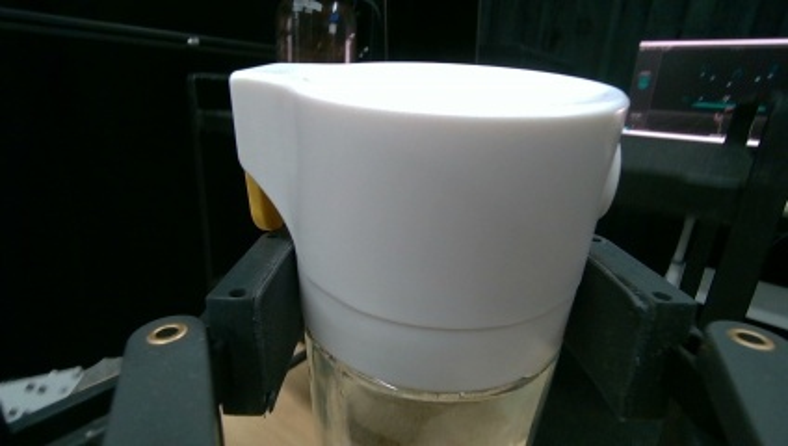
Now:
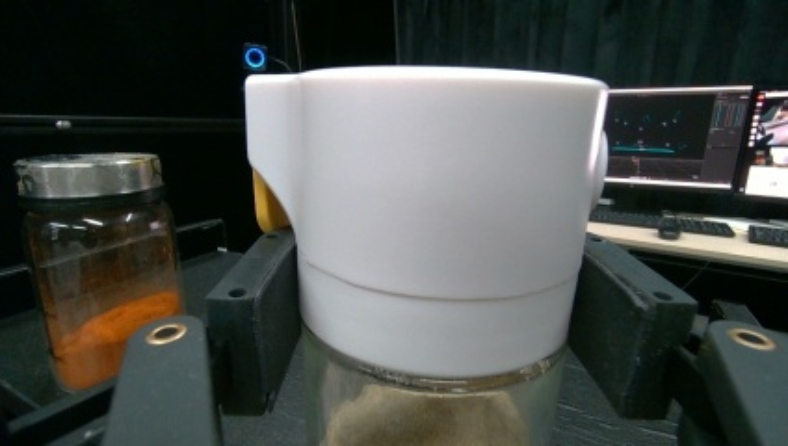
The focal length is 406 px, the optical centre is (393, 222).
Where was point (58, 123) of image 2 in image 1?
[189, 40]
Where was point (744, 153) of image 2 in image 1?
out of view
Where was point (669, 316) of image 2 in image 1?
on the gripper
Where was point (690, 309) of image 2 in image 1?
on the gripper
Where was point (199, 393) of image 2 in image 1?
on the gripper
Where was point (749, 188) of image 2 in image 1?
out of view
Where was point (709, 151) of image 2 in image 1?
out of view
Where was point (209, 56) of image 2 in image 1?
out of view
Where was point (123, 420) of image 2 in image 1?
on the gripper
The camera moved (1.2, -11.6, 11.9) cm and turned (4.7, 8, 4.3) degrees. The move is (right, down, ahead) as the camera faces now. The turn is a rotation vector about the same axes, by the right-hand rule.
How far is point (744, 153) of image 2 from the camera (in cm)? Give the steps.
Same point in image 1: out of view, so can't triangulate
Estimated depth ≈ 175.3 cm
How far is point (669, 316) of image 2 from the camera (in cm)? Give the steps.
Same point in image 1: it moves with the camera, so can't triangulate
Estimated depth ≈ 6.8 cm
